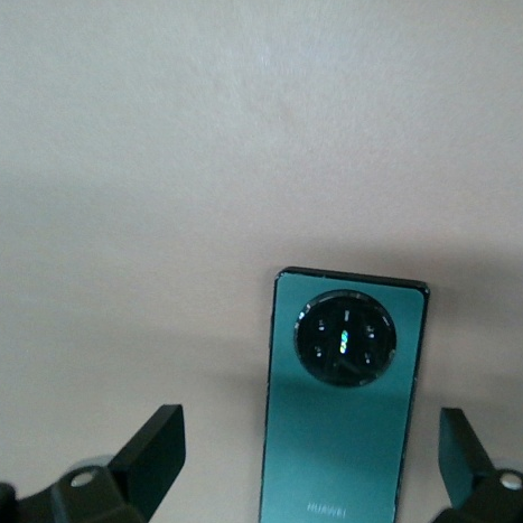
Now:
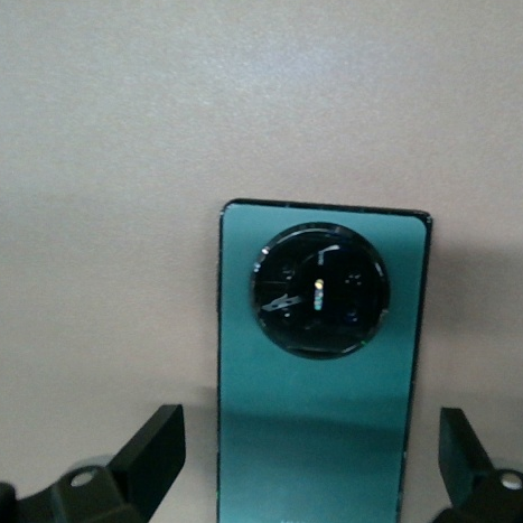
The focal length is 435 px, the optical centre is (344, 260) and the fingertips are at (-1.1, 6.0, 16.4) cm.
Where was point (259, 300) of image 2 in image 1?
[300, 344]
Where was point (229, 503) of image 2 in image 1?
[270, 488]
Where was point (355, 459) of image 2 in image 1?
[366, 461]
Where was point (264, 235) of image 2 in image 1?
[306, 297]
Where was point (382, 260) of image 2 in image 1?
[391, 317]
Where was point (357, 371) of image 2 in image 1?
[371, 396]
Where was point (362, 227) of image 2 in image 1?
[377, 295]
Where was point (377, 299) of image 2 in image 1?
[386, 346]
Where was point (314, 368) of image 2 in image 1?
[339, 394]
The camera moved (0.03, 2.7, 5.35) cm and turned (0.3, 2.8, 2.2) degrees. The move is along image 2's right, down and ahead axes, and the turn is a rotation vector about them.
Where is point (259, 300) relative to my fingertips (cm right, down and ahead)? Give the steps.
In image 1: (300, 344)
Lens distortion: small
Without the rotation = (300, 344) rotated by (-0.3, -2.8, -2.2) degrees = (282, 349)
Parallax in y = 349 − 300 = 49 px
Pixels from centre = 349 − 260 = 89 px
Depth = (focal length × move down − pixels from centre × move ahead) ÷ parallax = (435 × 2.7 − 89 × 5.35) ÷ 49 = (1174.5 − 476.15) ÷ 49 = 698.35 ÷ 49 = 14.3 cm
Right of the camera = (x − centre x) × depth ÷ focal length = (259 − 344) × 14.3 ÷ 435 = -2.8 cm
Down from the camera = (y − centre y) × depth ÷ focal length = (300 − 260) × 14.3 ÷ 435 = 1.3 cm
From the fingertips = (right, down, depth) − fingertips = (-2.8, 1.3, 14.3) − (-1.1, 6.0, 16.4) = (-1.7, -4.7, -2.1) cm
Between the fingers? no
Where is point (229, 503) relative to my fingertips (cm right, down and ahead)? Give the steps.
In image 1: (270, 488)
Lens distortion: small
Without the rotation = (270, 488) rotated by (-0.3, -2.8, -2.2) degrees = (257, 496)
Parallax in x = 257 − 229 = 28 px
Pixels from centre = 257 − 344 = -87 px
Depth = (focal length × move right − pixels from centre × move ahead) ÷ parallax = (435 × 0.03 − (-87) × 5.35) ÷ 28 = (13.05 − (-465.45)) ÷ 28 = 478.5 ÷ 28 = 17.1 cm
Right of the camera ≈ -4.6 cm
Down from the camera ≈ 9.7 cm
From the fingertips = (right, down, depth) − fingertips = (-4.6, 9.7, 17.1) − (-1.1, 6.0, 16.4) = (-3.5, 3.7, 0.7) cm
Between the fingers? no
